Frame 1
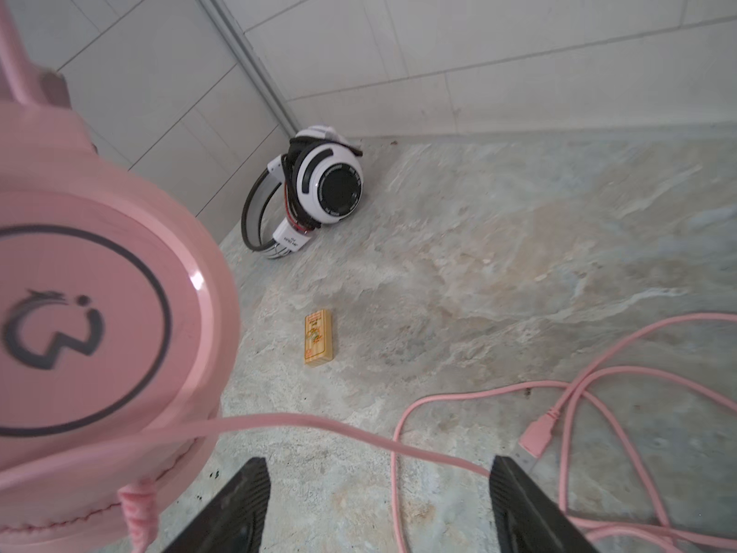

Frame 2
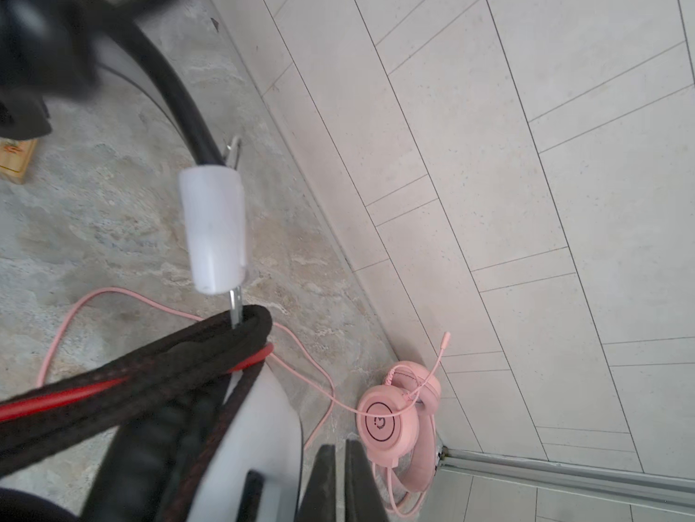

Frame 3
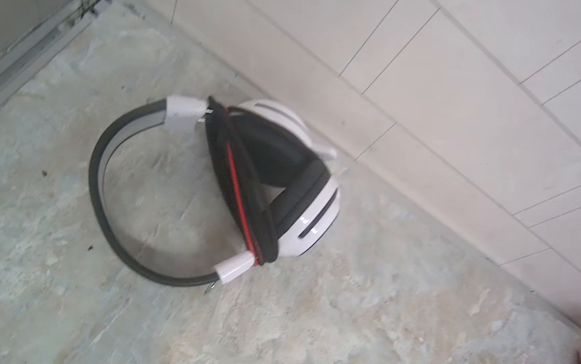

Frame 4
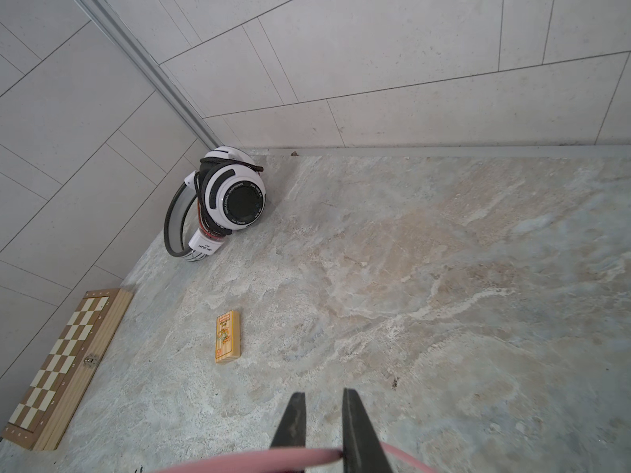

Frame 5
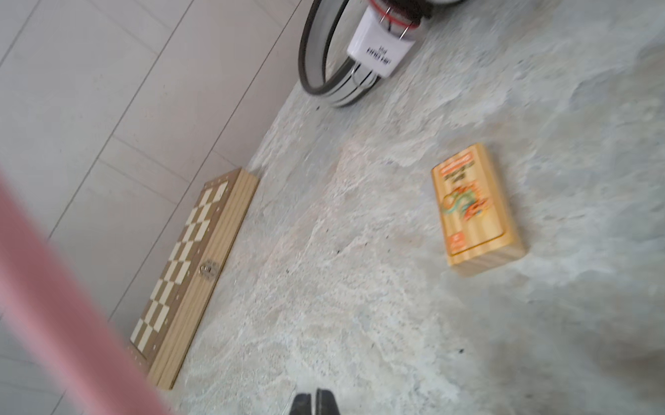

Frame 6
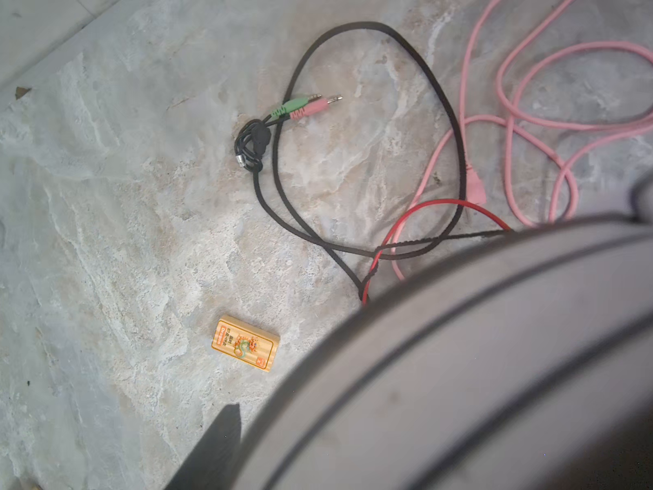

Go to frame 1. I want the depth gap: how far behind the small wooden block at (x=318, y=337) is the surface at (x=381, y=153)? approx. 18.4 centimetres
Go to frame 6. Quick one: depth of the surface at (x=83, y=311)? approx. 26.0 centimetres
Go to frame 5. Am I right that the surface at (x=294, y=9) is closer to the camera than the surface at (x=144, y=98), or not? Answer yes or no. no
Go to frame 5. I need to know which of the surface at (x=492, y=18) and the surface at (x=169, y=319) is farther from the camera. the surface at (x=169, y=319)
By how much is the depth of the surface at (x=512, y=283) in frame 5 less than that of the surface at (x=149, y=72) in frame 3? 25.2 centimetres
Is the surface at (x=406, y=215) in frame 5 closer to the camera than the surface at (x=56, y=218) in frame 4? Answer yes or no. yes
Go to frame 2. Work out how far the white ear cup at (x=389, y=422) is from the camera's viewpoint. approx. 46.0 centimetres
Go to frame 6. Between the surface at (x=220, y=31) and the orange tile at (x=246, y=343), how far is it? approx. 27.4 centimetres
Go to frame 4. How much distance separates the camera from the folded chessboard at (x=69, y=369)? approx. 43.8 centimetres
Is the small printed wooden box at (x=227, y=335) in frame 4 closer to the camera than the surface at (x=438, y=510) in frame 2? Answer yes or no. yes
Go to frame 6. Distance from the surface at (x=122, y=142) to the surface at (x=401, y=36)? approx. 27.6 centimetres
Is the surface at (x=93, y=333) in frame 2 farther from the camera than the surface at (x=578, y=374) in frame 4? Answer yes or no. yes
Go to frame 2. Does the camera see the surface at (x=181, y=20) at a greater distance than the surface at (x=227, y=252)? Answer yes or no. yes
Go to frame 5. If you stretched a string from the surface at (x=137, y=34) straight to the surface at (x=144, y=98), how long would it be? approx. 7.8 centimetres
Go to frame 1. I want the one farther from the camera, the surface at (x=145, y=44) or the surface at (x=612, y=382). the surface at (x=145, y=44)
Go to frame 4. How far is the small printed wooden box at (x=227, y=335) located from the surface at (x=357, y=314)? approx. 17.2 centimetres
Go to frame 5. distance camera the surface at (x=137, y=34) approx. 44.8 centimetres
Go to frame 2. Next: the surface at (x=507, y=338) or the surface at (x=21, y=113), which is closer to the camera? the surface at (x=21, y=113)
